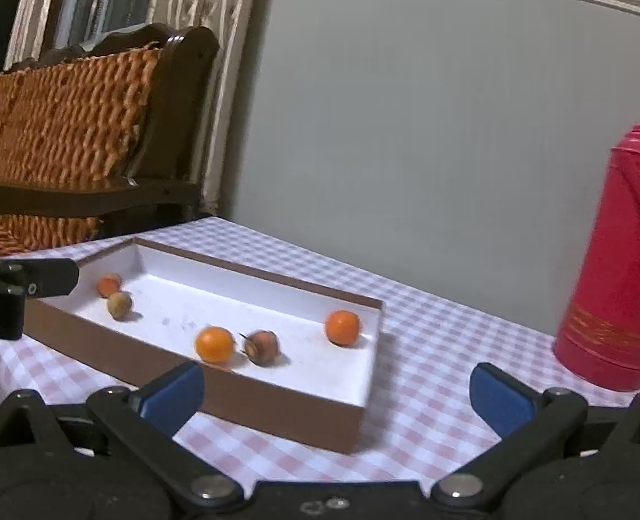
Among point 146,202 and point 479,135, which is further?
point 146,202

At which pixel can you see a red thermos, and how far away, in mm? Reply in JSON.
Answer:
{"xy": [630, 251], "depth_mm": 395}

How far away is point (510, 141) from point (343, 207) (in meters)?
0.321

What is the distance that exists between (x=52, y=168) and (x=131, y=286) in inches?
25.91

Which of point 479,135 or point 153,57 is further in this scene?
point 153,57

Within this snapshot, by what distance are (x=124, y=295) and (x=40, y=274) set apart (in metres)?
0.250

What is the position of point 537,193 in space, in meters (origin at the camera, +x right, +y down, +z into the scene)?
(0.334, -0.103, 0.580)

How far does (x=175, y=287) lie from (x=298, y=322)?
0.529 ft

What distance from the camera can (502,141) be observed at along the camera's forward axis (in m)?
0.599

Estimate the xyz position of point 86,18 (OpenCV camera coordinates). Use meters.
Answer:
(-1.171, -1.192, 1.594)

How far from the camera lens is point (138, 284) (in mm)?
486

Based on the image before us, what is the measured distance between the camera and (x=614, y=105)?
0.489m

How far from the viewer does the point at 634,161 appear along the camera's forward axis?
0.384 meters

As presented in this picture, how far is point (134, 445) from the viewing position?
66mm

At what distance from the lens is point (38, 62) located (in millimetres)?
1232

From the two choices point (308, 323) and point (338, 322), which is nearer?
point (338, 322)

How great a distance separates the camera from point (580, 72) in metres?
0.508

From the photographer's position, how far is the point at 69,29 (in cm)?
157.5
